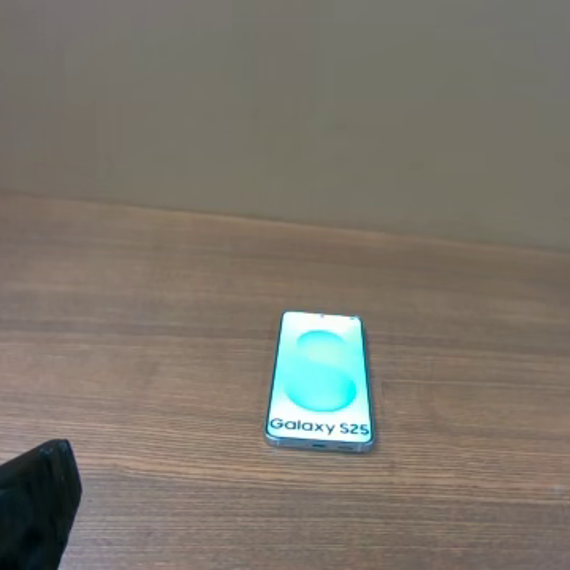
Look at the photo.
- What forward distance along the tool axis separates the fingertips from the phone? No need to be exact. Reply in plain English.
- Something like 211mm.
- side-to-side offset of the phone from fingertips
No need to be exact. Reply in plain English.
- From here, 9mm left.
